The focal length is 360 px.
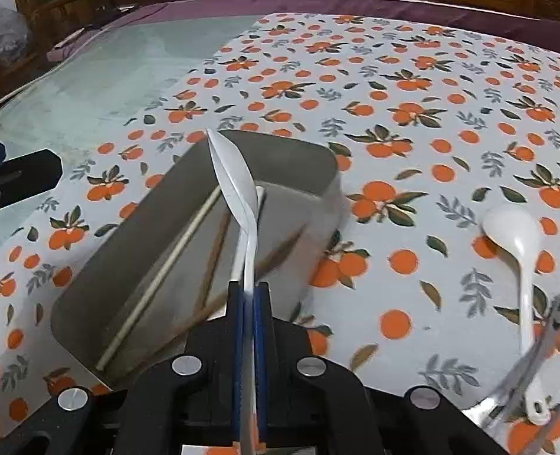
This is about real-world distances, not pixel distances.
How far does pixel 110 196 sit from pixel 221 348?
0.304 metres

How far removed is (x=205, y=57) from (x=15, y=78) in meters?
1.379

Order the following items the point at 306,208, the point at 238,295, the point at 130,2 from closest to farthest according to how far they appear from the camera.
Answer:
the point at 238,295 < the point at 306,208 < the point at 130,2

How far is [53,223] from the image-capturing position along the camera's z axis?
328 mm

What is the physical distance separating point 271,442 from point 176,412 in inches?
0.84

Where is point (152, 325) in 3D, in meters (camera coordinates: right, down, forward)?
(-0.088, 0.070, 0.239)

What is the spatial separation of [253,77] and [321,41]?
0.478 feet

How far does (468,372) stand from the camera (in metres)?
0.188

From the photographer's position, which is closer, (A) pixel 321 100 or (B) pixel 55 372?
(B) pixel 55 372

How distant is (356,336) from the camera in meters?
0.218

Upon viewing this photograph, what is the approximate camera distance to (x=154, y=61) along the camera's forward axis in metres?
0.587

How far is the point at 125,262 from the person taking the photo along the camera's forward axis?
0.804ft

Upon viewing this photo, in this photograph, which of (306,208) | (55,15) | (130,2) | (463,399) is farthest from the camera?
(130,2)

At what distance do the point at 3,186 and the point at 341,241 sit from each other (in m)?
0.220

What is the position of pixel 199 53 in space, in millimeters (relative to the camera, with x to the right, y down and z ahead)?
(-135, -299, 565)

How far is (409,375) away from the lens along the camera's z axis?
195 mm

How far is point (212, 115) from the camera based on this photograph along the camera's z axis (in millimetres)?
411

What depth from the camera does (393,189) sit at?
0.959ft

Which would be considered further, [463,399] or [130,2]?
[130,2]

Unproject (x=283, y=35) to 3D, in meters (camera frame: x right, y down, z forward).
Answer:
(0.011, -0.322, 0.554)

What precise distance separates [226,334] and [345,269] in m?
0.167

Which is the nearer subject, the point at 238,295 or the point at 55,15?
the point at 238,295

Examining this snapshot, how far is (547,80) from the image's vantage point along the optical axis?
0.378 m
